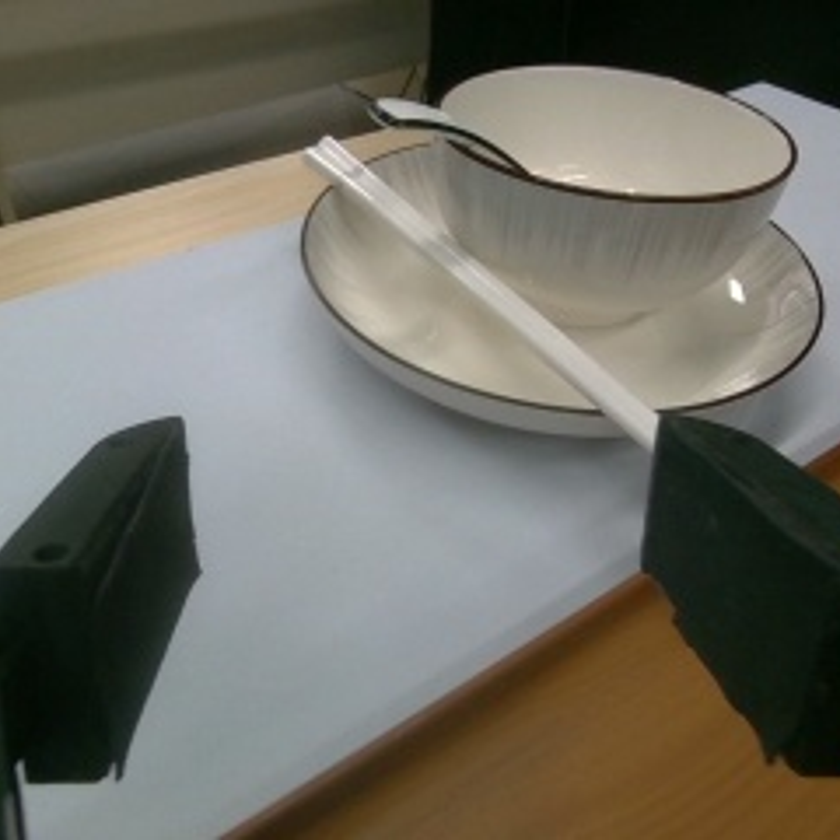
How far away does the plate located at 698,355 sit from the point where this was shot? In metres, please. 0.263 m
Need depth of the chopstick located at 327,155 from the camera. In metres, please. 0.298 m
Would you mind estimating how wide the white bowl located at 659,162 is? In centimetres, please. 9.8 cm
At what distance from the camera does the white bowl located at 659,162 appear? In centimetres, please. 28.3 cm
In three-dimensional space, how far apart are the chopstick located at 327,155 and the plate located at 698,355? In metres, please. 0.157 m
